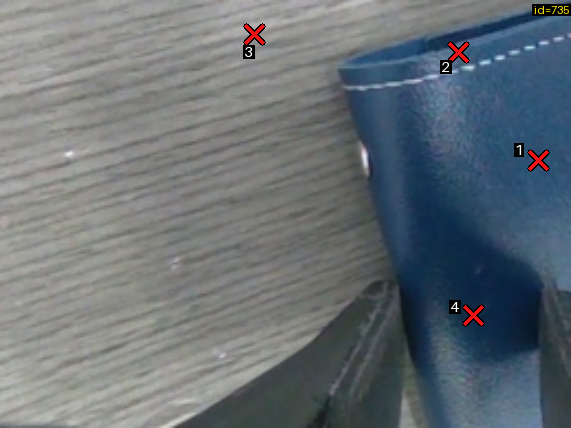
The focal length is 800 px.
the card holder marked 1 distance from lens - 5.3 inches.
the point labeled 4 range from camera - 5.5 inches.
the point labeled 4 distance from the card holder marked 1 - 1.2 inches.
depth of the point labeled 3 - 5.3 inches.
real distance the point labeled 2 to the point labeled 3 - 1.3 inches.
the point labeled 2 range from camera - 5.0 inches.
